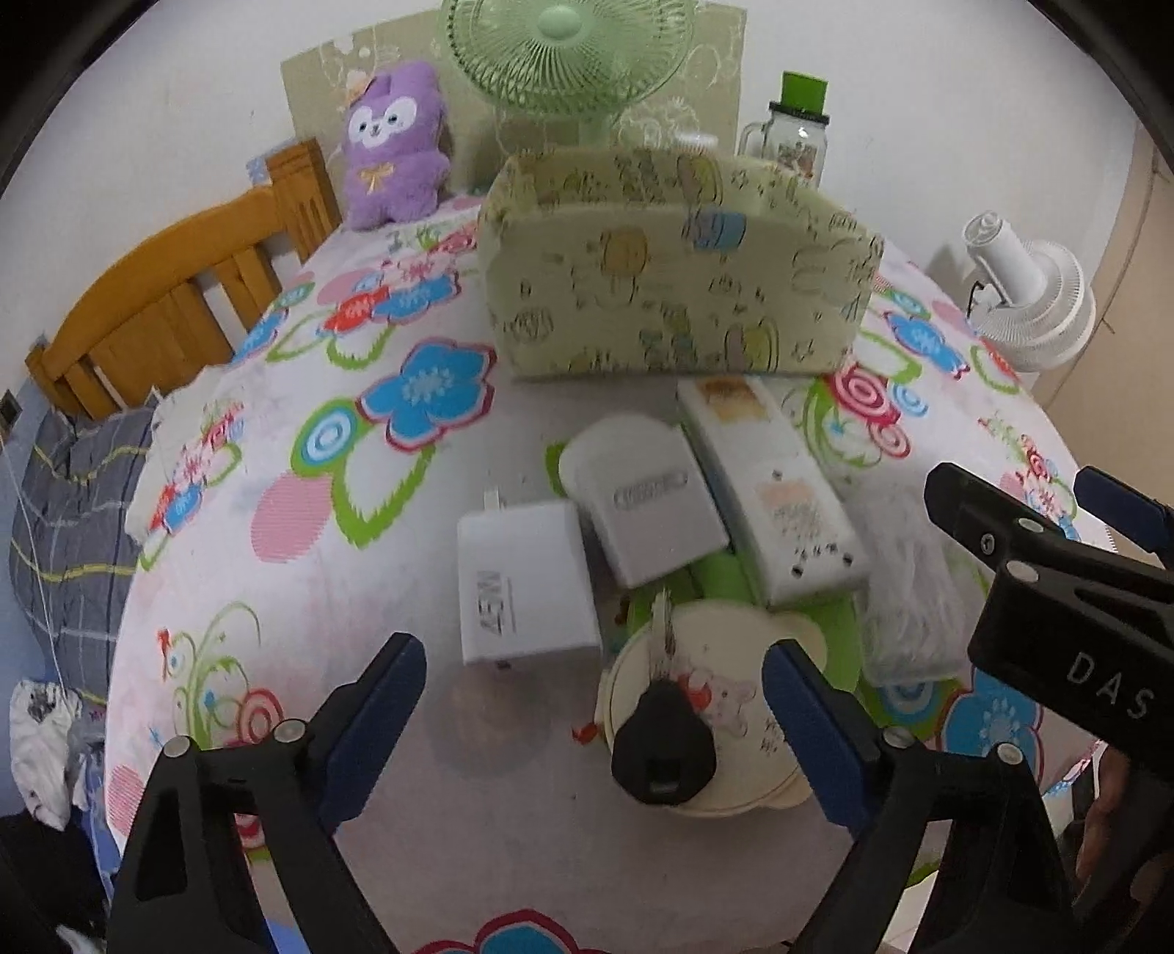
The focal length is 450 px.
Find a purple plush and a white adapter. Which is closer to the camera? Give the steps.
Purple plush: at (397, 170), depth ≈ 36.1 cm
White adapter: at (523, 581), depth ≈ 14.8 cm
Compare the depths: 14.8 < 36.1
Answer: white adapter
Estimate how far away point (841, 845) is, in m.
0.113
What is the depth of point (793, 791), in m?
0.114
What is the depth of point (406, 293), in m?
0.309
